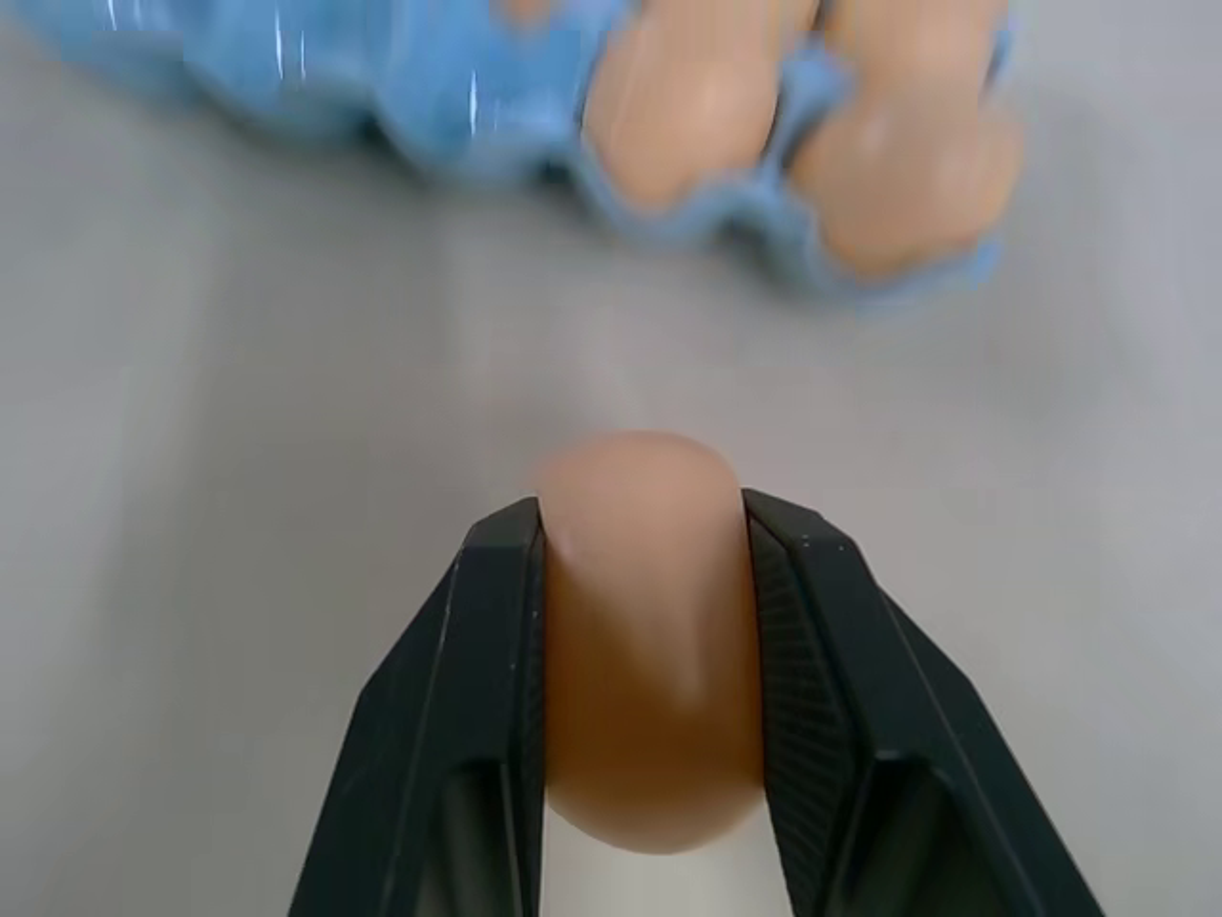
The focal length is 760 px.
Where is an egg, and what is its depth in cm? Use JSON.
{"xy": [652, 640], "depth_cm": 7.7}
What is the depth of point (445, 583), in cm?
7.0
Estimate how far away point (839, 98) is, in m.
0.152
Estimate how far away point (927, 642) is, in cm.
6.6
